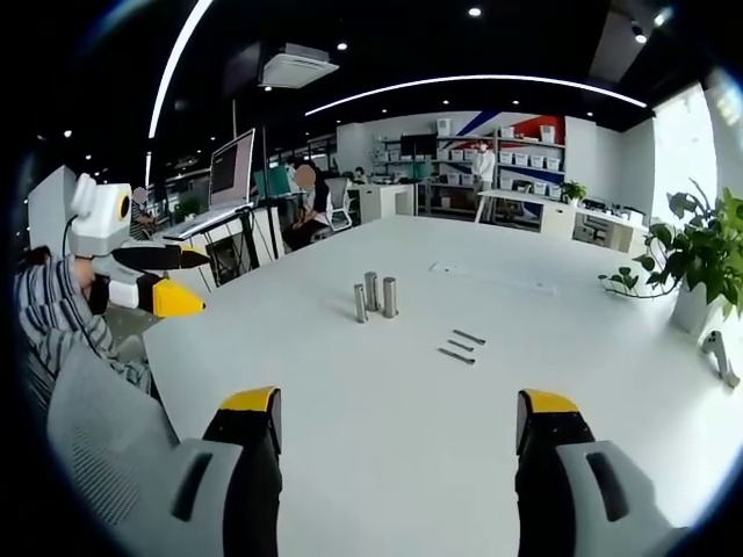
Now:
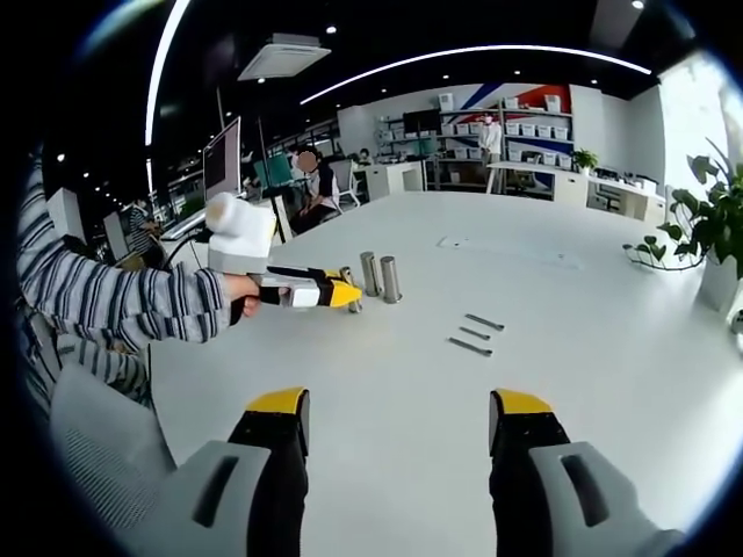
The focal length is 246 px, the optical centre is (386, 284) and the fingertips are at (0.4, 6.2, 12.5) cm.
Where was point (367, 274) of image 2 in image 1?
[369, 291]
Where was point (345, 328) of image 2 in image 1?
[349, 337]
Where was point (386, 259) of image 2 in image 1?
[388, 279]
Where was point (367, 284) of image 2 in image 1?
[368, 300]
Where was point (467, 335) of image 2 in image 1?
[454, 346]
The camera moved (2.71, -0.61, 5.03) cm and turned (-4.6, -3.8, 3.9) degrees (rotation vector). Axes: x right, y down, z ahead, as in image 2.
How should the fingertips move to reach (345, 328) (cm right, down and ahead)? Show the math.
Same point in image 1: (349, 337)
Lens distortion: small
Corrected for the turn = (349, 337) rotated by (4.6, 3.8, -3.9) degrees = (369, 318)
Parallax in x = 369 - 345 = 24 px
Pixels from centre = 369 - 386 = -17 px
Depth = (focal length * move right - pixels from centre * move ahead) / parallax = (246 * 2.71 - (-17) * 5.03) / 24 = (666.66 - (-85.51)) / 24 = 752.17 / 24 = 31.3 cm
Right of the camera ≈ -5.3 cm
Down from the camera ≈ 5.8 cm
Offset = (right, down, depth) - fingertips = (-5.3, 5.8, 31.3) - (0.4, 6.2, 12.5) = (-5.7, -0.4, 18.8) cm
Is that point where the fingertips would close? no
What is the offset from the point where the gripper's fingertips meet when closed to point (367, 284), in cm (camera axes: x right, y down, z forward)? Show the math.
Same point in image 1: (368, 300)
Lens distortion: small
Corrected for the turn = (368, 300) rotated by (4.6, 3.8, -3.9) degrees = (385, 281)
Parallax in x = 385 - 367 = 18 px
Pixels from centre = 385 - 386 = -1 px
Depth = (focal length * move right - pixels from centre * move ahead) / parallax = (246 * 2.71 - (-1) * 5.03) / 18 = (666.66 - (-5.03)) / 18 = 671.69 / 18 = 37.3 cm
Right of the camera = (x - centre x) * depth / focal length = (367 - 386) * 37.3 / 246 = -2.9 cm
Down from the camera = (y - centre y) * depth / focal length = (284 - 284) * 37.3 / 246 = 0.0 cm
Offset = (right, down, depth) - fingertips = (-2.9, 0.0, 37.3) - (0.4, 6.2, 12.5) = (-3.3, -6.2, 24.8) cm
Is that point where the fingertips would close? no
